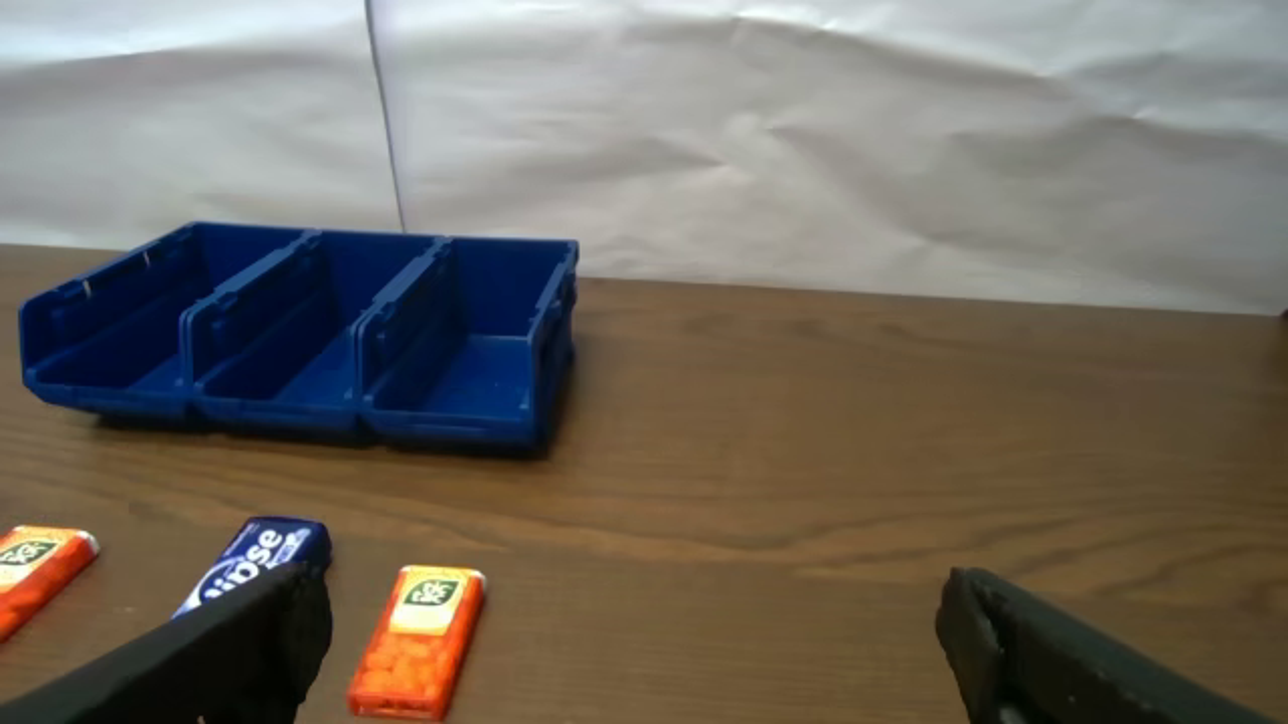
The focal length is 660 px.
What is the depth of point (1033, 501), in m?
0.37
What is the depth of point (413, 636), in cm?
26.7
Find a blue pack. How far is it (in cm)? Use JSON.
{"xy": [274, 541], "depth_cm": 29.7}
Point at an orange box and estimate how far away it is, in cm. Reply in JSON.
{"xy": [405, 680], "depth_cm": 25.1}
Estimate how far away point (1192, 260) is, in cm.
56.0
